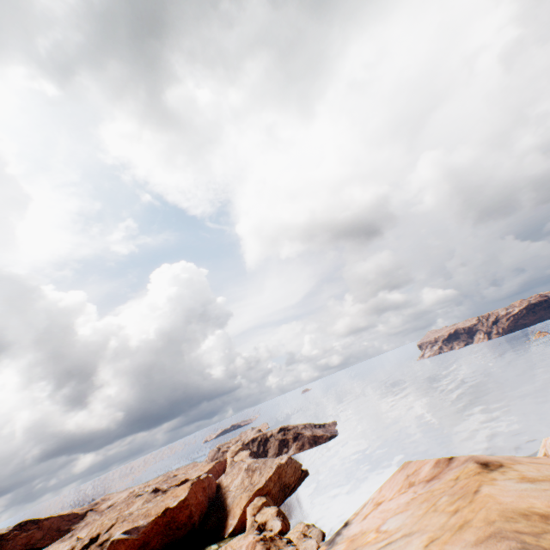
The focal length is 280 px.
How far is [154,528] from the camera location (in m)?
54.4

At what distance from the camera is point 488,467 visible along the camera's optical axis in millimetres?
4215

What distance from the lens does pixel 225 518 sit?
204 feet

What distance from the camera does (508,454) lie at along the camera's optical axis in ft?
160

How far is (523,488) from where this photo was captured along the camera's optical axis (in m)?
3.33

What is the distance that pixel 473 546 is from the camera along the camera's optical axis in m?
2.44

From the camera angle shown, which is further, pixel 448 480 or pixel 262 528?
pixel 262 528

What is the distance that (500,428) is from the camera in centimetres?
5891

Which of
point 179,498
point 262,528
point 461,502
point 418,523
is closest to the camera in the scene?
point 461,502

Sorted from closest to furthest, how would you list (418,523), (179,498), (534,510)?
(534,510) → (418,523) → (179,498)

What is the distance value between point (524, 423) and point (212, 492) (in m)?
78.3

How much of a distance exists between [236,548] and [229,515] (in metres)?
34.0

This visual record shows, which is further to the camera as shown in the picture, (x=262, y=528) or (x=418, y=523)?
(x=262, y=528)

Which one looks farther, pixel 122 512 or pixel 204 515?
pixel 122 512

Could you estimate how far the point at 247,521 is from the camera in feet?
178

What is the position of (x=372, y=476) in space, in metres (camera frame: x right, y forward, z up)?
(21.54, 60.72, -44.50)

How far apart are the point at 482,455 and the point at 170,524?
7654 centimetres

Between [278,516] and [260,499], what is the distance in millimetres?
8061

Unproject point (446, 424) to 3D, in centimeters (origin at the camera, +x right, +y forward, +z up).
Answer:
(4485, 7194, -3923)

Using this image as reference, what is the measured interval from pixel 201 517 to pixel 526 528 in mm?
87390

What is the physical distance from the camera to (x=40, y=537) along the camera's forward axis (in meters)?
72.9

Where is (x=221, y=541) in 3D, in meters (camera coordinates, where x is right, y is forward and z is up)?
(-10.61, 54.31, -52.70)

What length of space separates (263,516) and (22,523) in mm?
69654
